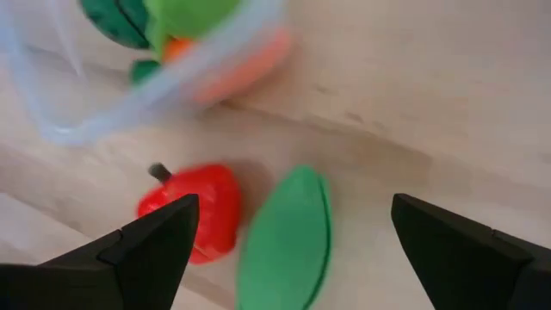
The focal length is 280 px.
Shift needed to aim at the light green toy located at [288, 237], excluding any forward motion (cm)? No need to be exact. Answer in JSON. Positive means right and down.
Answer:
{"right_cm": 0, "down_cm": 3}
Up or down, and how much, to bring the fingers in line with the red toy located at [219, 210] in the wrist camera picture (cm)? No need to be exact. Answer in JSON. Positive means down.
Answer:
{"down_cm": 2}
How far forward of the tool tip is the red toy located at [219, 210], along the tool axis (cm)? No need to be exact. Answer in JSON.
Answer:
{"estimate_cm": 3}
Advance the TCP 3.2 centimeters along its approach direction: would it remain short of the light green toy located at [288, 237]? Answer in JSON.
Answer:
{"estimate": false}
